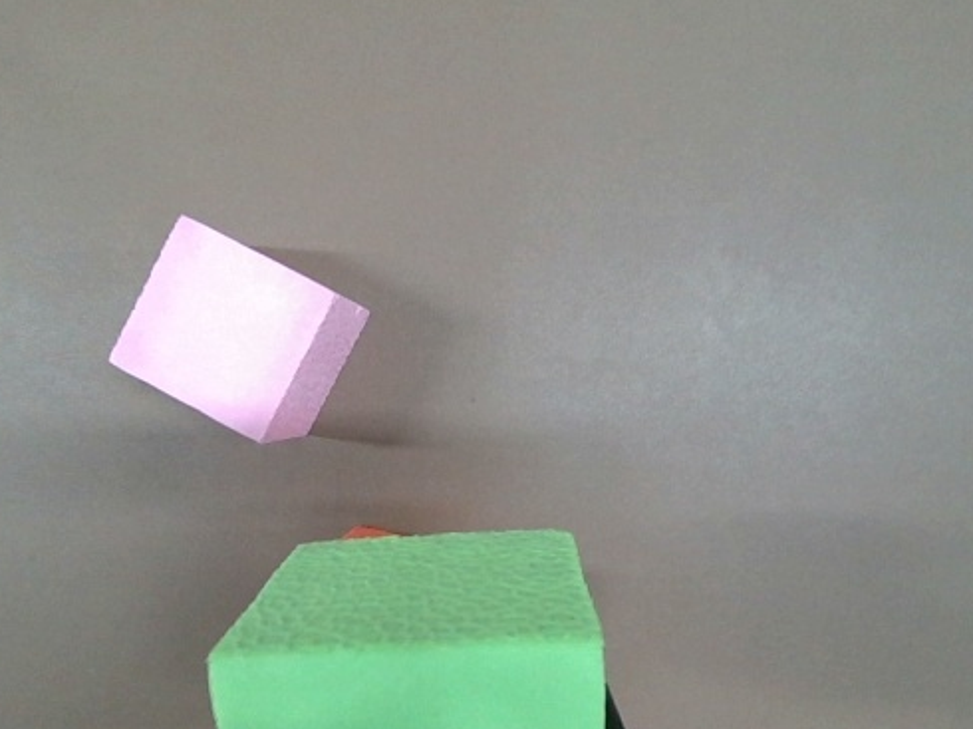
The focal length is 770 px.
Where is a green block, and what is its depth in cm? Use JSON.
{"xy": [410, 686], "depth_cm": 11.4}
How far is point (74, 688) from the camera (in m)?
0.34
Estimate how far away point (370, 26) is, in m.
0.32
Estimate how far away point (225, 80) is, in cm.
32.3
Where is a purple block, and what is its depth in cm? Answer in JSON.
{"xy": [229, 330], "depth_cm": 26.5}
